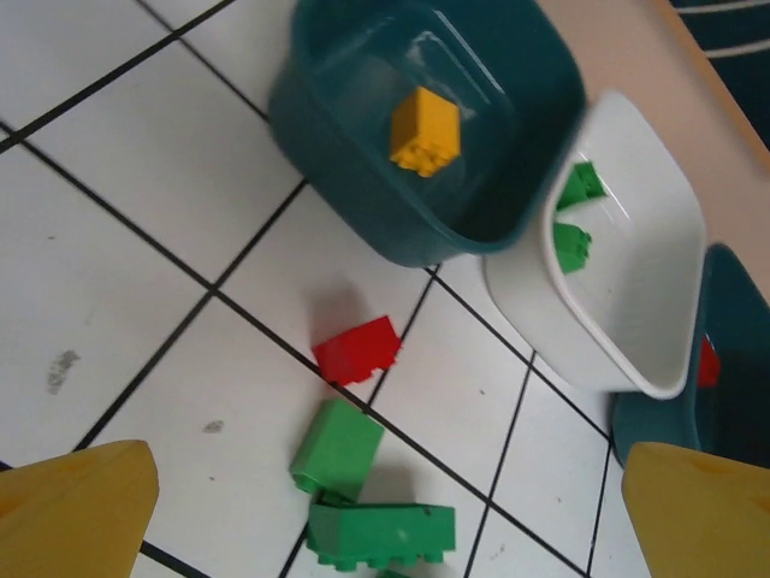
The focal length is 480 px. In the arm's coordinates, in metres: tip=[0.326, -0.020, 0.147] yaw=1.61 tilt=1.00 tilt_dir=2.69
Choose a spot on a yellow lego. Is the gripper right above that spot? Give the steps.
Yellow lego: at (426, 121)
Where the gripper would land: (197, 472)
Gap right in the image ≈ 0.100 m
Gap up in the image ≈ 0.203 m
Image right, in the arm's axes = (cos(yaw), sin(yaw)) = (cos(1.61), sin(1.61)) = (-0.039, 0.999)
Image up, in the arm's axes = (-sin(yaw), cos(yaw)) = (-0.999, -0.039)
Move = gap right × image right + gap up × image up = 0.100 × (-0.039, 0.999) + 0.203 × (-0.999, -0.039) = (-0.207, 0.092) m
New position = tip + move = (0.326, -0.020) + (-0.207, 0.092) = (0.119, 0.072) m
Distance to move = √((-0.207)² + 0.092²) = 0.227 m
Lined up (within 0.02 m)? 0.227 ≥ 0.02, so no
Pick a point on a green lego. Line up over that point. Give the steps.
Green lego: at (335, 456)
Where the gripper would land: (197, 472)
Gap right in the image ≈ 0.056 m
Gap up in the image ≈ 0.007 m
Image right, in the arm's axes = (cos(yaw), sin(yaw)) = (cos(1.61), sin(1.61)) = (-0.039, 0.999)
Image up, in the arm's axes = (-sin(yaw), cos(yaw)) = (-0.999, -0.039)
Move = gap right × image right + gap up × image up = 0.056 × (-0.039, 0.999) + 0.007 × (-0.999, -0.039) = (-0.009, 0.056) m
New position = tip + move = (0.326, -0.020) + (-0.009, 0.056) = (0.317, 0.036) m
Distance to move = √((-0.009)² + 0.056²) = 0.057 m
Already lined up (within 0.02 m)? 0.057 ≥ 0.02, so no
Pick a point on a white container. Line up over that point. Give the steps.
White container: at (634, 306)
Where the gripper would land: (197, 472)
Gap right in the image ≈ 0.342 m
Gap up in the image ≈ 0.135 m
Image right, in the arm's axes = (cos(yaw), sin(yaw)) = (cos(1.61), sin(1.61)) = (-0.039, 0.999)
Image up, in the arm's axes = (-sin(yaw), cos(yaw)) = (-0.999, -0.039)
Move = gap right × image right + gap up × image up = 0.342 × (-0.039, 0.999) + 0.135 × (-0.999, -0.039) = (-0.148, 0.336) m
New position = tip + move = (0.326, -0.020) + (-0.148, 0.336) = (0.178, 0.316) m
Distance to move = √((-0.148)² + 0.336²) = 0.367 m
Already lined up (within 0.02 m)? 0.367 ≥ 0.02, so no
